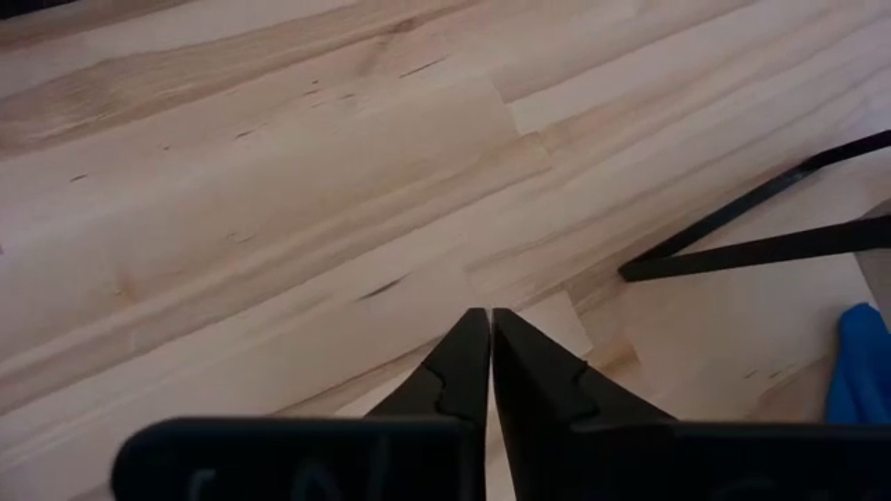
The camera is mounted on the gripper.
Sideways, where's the blue cloth at (858, 398) compared to the fingertips?
27.4 centimetres right
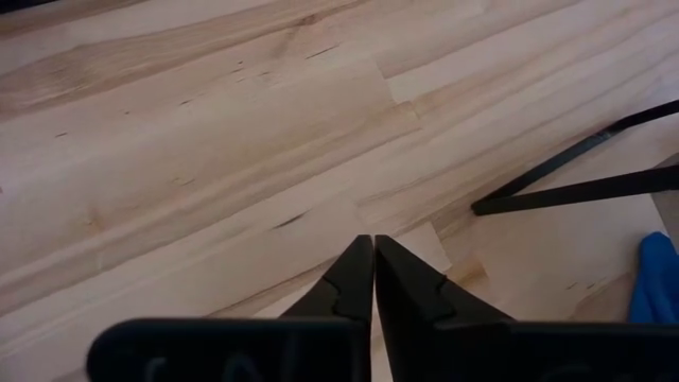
Sideways, where's the blue cloth at (654, 306) compared to the fingertips?
27.4 centimetres right
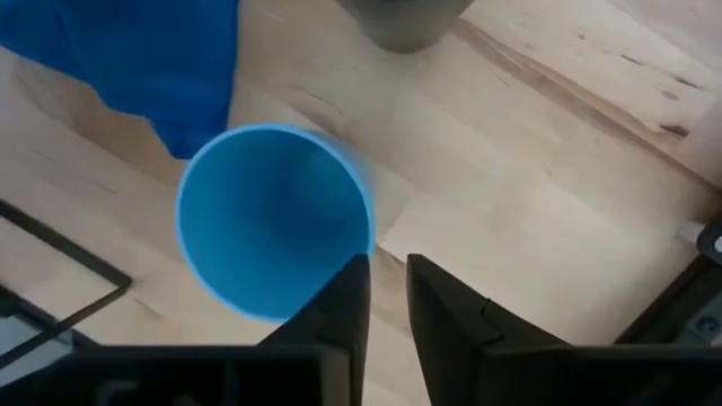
Sideways, where's the blue cup at (274, 209) compared to the fingertips?
5.9 centimetres left
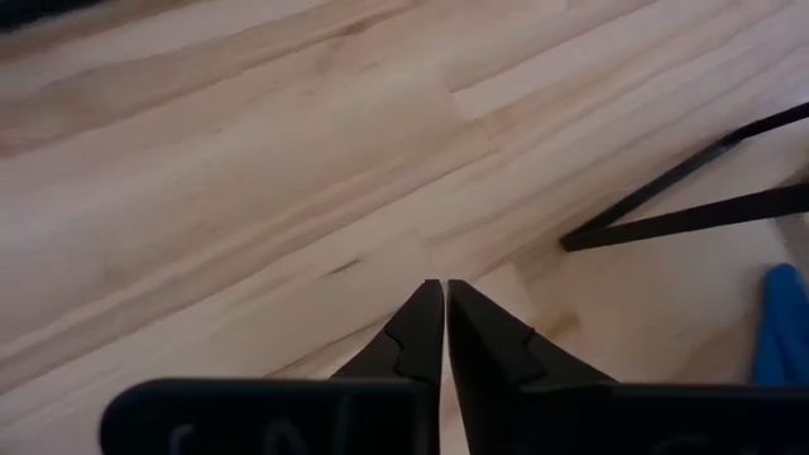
Sideways, where's the blue cloth at (781, 349) compared to the fingertips?
27.5 centimetres right
